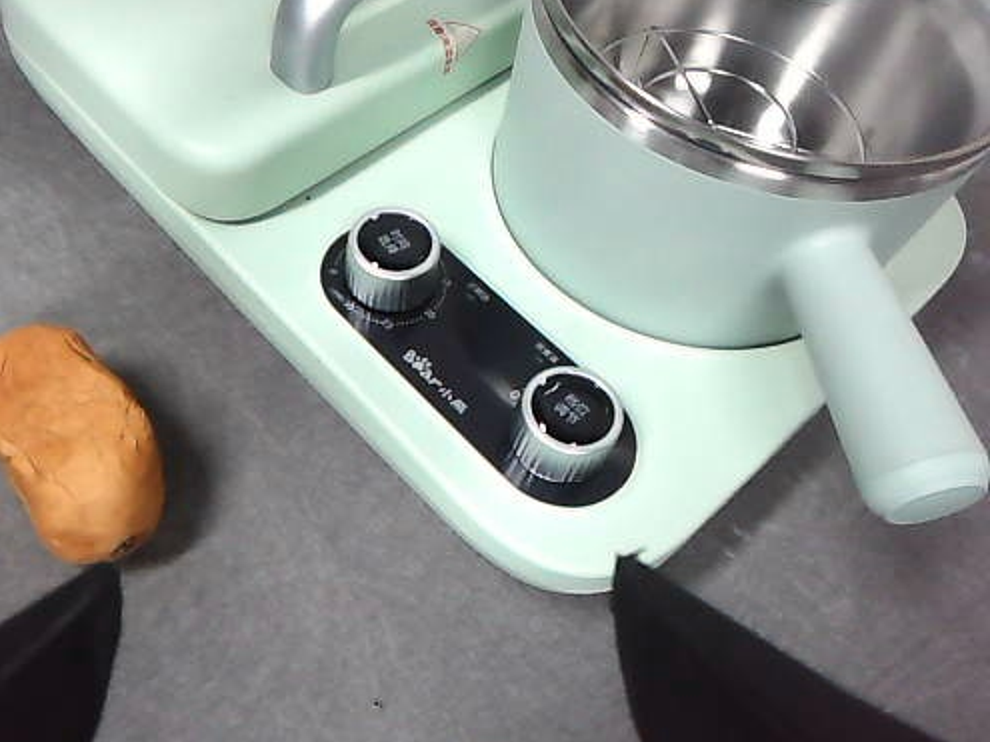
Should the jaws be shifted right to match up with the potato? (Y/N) N
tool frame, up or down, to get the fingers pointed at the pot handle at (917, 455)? down
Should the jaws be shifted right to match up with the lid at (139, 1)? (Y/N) N
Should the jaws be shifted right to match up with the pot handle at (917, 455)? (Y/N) Y
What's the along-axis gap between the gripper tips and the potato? ~6.8 inches
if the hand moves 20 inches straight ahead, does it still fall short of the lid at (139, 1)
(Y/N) N
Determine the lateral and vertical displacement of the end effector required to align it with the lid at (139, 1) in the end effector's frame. 3.5 inches to the left, 3.1 inches up
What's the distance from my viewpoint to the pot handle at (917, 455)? ~9.2 inches
